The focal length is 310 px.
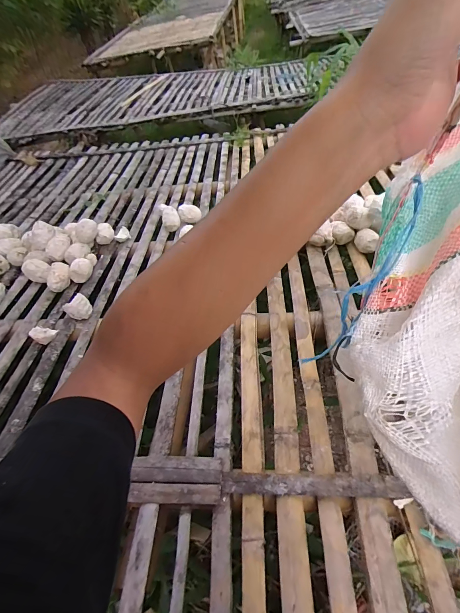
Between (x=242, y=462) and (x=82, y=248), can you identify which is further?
(x=82, y=248)

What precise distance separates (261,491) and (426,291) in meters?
0.45

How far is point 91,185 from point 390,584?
5.264 feet

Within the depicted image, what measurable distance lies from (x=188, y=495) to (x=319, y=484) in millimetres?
226

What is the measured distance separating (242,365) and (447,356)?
0.48m

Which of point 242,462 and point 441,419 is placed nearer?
point 441,419

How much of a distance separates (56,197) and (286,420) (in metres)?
1.39

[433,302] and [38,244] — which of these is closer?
[433,302]

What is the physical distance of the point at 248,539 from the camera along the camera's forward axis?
0.51 metres

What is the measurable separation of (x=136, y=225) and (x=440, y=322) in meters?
1.09

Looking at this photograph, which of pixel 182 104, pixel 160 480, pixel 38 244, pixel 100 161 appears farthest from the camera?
pixel 182 104

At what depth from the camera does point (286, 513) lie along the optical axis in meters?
0.52

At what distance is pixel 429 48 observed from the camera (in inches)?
5.83

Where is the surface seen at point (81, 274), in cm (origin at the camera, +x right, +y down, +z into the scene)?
(-45.4, -9.8, 96.1)

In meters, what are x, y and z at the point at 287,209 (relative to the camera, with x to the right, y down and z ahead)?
(0.038, -0.064, 0.207)

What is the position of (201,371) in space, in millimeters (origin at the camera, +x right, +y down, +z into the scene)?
(-65, 150, 722)

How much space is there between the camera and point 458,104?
0.23 metres

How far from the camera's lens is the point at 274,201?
0.679 feet

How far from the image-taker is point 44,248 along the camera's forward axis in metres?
1.02

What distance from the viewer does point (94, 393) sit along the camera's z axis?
22.6 centimetres

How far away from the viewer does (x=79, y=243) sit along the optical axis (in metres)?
1.06

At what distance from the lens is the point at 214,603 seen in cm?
46.2

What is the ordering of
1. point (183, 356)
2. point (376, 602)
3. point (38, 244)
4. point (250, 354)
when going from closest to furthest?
1. point (183, 356)
2. point (376, 602)
3. point (250, 354)
4. point (38, 244)
